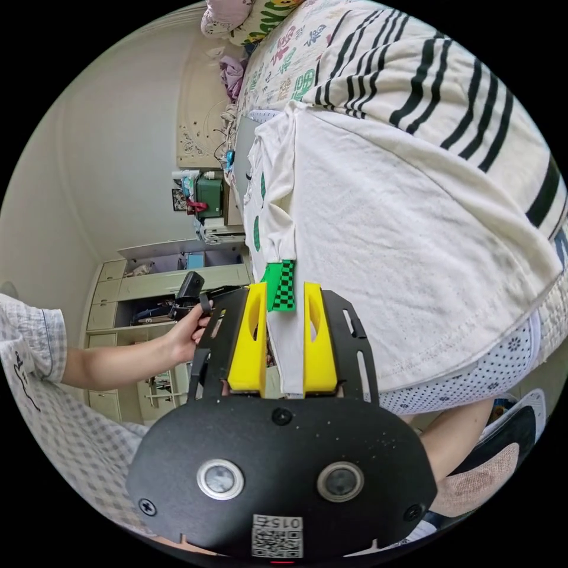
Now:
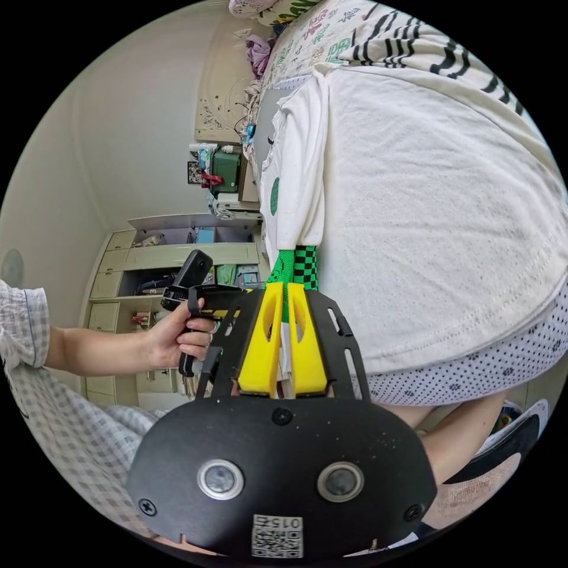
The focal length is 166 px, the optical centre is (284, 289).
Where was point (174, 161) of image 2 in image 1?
[158, 190]
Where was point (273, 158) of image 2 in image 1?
[252, 195]
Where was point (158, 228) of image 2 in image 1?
[147, 256]
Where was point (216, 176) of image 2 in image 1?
[201, 202]
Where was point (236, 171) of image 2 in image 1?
[220, 197]
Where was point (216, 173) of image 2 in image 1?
[201, 200]
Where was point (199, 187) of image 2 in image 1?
[185, 214]
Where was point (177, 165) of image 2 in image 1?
[162, 193]
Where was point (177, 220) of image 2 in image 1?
[166, 248]
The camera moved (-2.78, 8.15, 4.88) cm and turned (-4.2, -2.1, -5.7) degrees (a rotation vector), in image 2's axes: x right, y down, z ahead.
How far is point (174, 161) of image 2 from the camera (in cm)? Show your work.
Match in image 1: (158, 190)
Lens distortion: too large to triangulate
Depth by eye: about 148.0 cm
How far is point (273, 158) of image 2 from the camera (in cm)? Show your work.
Match in image 1: (252, 195)
Lens distortion: too large to triangulate
Depth by eye: about 52.0 cm
